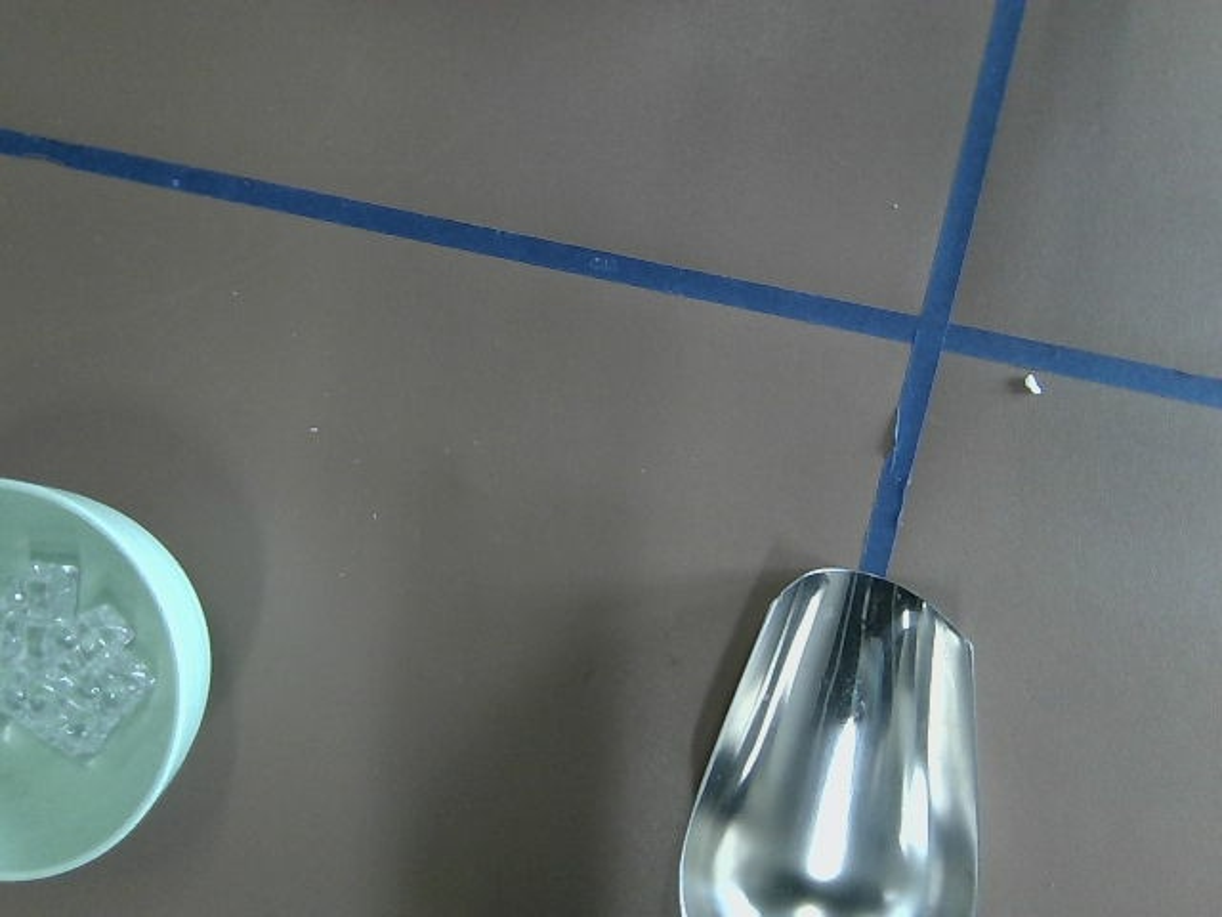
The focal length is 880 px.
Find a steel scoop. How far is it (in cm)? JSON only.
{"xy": [833, 810], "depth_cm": 30.1}
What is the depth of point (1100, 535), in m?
0.32
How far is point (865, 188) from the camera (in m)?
0.32
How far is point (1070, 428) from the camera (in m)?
0.31
